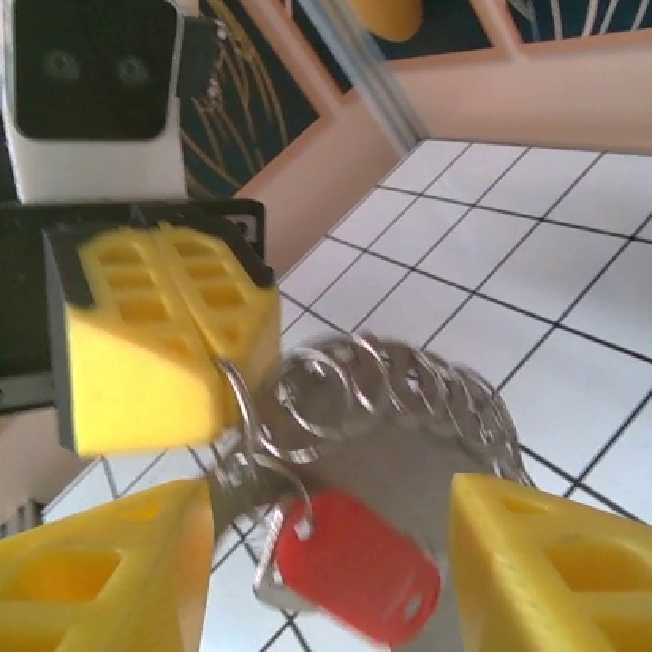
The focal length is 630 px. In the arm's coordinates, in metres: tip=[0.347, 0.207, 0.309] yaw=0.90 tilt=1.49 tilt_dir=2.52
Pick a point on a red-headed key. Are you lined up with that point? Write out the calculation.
Red-headed key: pixel (356, 568)
Where the gripper would land if lowered vertically: below the picture
Error right in the picture ≈ -0.014 m
Error up in the picture ≈ 0.013 m
Picture right, in the arm's axes = (cos(yaw), sin(yaw)) = (cos(0.90), sin(0.90)) = (0.622, 0.783)
Picture up, in the arm's axes = (-sin(yaw), cos(yaw)) = (-0.783, 0.622)
Move = error right × picture right + error up × picture up = -0.014 × (0.622, 0.783) + 0.013 × (-0.783, 0.622) = (-0.019, -0.003) m
New position = tip + move = (0.347, 0.207) + (-0.019, -0.003) = (0.328, 0.204) m
Distance to move = √((-0.019)² + (-0.003)²) = 0.019 m
Lined up (within 0.02 m)? 0.019 < 0.02, so yes
